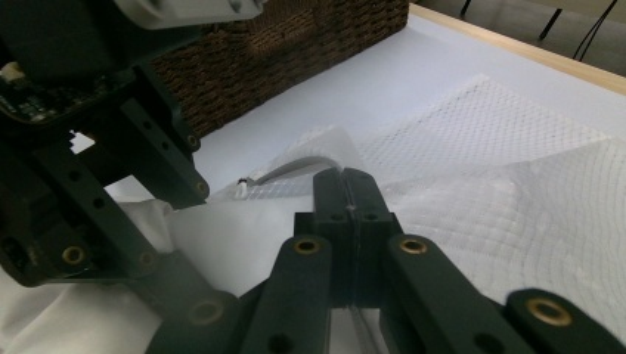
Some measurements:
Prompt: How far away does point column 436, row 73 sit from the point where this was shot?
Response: 36.5 centimeters

